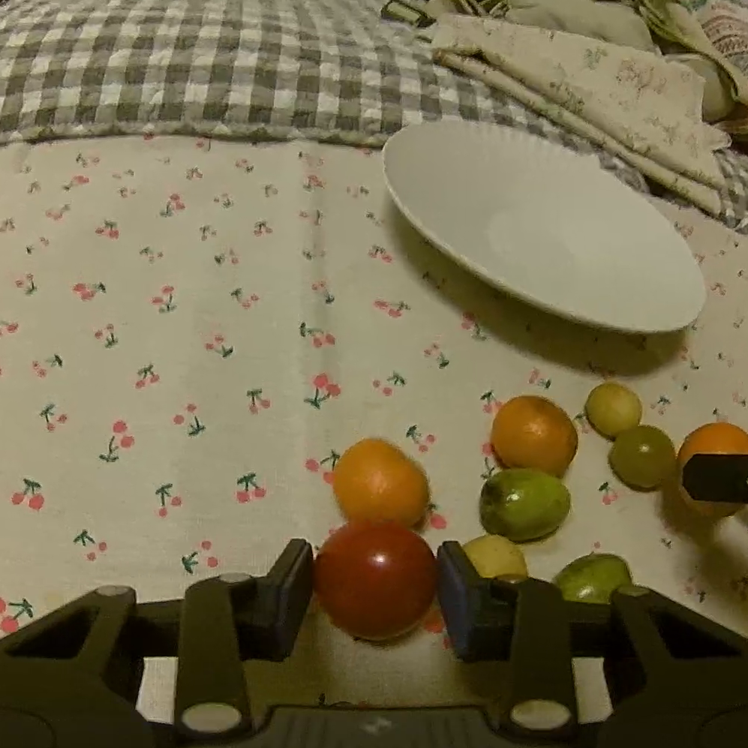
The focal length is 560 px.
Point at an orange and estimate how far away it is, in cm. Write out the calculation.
Position in the image: (376, 481)
Edges: (333, 477), (428, 486)
Apparent size = √((428 − 333)² + (486 − 477)²) = 95 px
Real size ≈ 3.3 cm
Distance from the camera = focal length × real size / apparent size = 560 × 3.3 / 95 = 19.5 cm
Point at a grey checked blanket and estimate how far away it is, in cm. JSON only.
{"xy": [121, 47], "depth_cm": 30.4}
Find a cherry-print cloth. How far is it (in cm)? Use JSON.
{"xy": [64, 369], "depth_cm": 21.2}
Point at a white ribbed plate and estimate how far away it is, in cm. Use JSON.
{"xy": [530, 213], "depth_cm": 35.5}
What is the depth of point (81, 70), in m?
0.295
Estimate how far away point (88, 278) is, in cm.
24.5
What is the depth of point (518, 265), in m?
0.315
